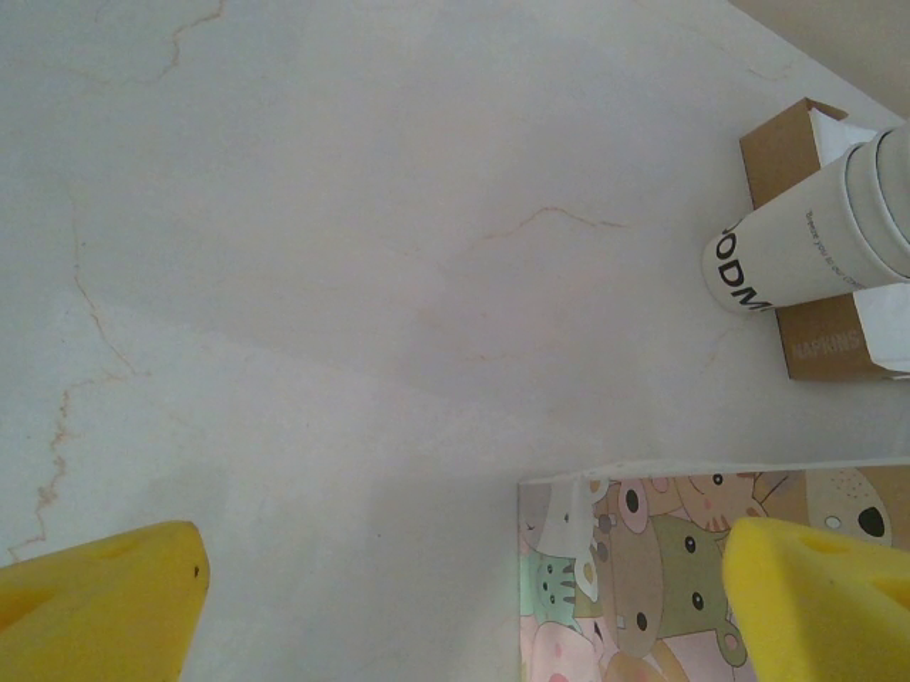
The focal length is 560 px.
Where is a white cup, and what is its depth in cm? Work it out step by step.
Location: (798, 249)
Endpoints: (705, 277), (855, 222)
Size in the image = √((855 − 705)² + (277 − 222)²) = 160 px
Real size ≈ 10.3 cm
Depth = focal length × real size / size in the image = 560 × 10.3 / 160 = 36.0 cm
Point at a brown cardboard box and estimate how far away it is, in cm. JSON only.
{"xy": [822, 337], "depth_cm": 39.3}
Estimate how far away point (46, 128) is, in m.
0.245
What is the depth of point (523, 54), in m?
0.379
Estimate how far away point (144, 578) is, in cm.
7.8
